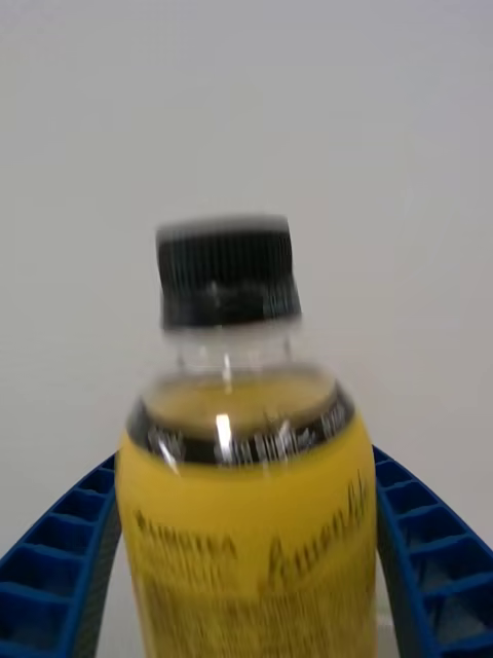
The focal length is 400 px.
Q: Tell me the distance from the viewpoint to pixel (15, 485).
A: Roughly 257 mm.
